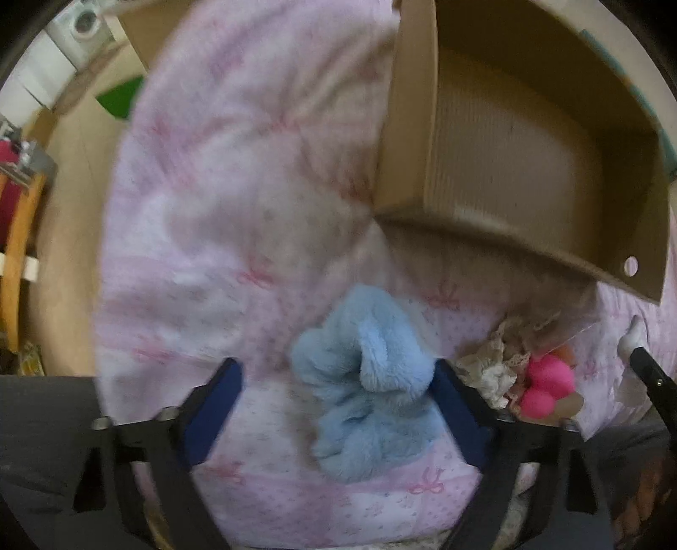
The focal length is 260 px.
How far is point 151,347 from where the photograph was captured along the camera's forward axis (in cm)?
13.4

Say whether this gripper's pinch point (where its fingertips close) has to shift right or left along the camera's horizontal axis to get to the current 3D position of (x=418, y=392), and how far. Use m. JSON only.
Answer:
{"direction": "right", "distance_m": 0.036}

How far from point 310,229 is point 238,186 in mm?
56

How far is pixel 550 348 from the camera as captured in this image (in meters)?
0.13

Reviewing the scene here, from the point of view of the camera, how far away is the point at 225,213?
150 mm

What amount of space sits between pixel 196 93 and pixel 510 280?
31.3cm

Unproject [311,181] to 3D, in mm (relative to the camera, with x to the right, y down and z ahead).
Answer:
(-15, -69, 159)

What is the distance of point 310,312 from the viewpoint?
0.497 ft

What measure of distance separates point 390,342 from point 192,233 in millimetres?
141

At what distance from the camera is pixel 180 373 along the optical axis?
0.465 feet

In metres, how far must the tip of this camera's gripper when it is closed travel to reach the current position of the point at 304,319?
0.03

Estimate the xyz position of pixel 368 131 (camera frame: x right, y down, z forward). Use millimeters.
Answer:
(25, -117, 170)

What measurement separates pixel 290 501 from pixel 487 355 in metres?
0.16

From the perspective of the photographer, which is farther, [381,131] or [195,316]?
[381,131]

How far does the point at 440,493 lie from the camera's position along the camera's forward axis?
0.13m

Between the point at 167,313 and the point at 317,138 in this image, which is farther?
the point at 317,138

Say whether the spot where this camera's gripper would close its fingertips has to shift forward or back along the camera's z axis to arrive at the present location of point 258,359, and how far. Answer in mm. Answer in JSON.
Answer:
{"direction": "forward", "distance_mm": 19}

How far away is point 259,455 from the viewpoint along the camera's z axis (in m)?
0.13

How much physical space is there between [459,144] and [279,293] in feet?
0.49

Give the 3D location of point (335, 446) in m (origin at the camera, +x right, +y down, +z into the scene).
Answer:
(0.000, 0.080, 0.114)

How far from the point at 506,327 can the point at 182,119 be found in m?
0.32

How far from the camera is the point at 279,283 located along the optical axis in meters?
0.15

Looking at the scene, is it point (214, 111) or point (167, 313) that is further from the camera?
point (214, 111)

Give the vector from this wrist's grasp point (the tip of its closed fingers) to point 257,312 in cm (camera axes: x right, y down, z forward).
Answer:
(-4.7, -2.0, 2.2)

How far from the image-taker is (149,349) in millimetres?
133
